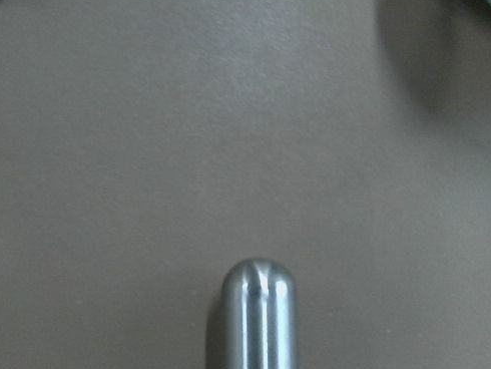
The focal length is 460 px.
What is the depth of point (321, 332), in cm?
15.3
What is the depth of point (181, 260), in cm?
15.1
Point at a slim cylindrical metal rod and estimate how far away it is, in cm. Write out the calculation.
Pixel: (258, 291)
Edge pixels: (227, 356), (296, 354)
Size in pixels = sqrt((296 - 227)**2 + (356 - 354)**2) = 69 px
True size ~ 1.9 cm
Depth = focal length * true size / size in pixels = 460 * 1.9 / 69 = 12.7 cm
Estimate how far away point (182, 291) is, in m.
0.150
